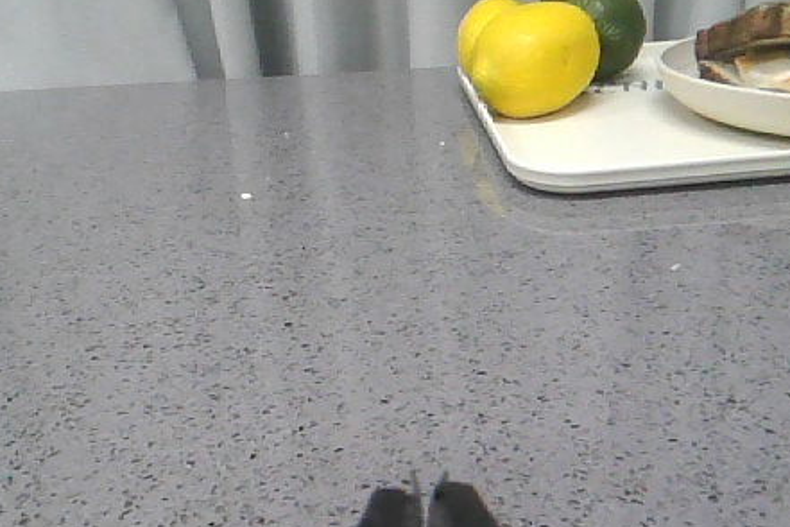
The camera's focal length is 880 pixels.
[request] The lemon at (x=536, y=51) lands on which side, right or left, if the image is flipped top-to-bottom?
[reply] Right.
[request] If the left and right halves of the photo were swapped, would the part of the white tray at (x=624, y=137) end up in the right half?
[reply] No.
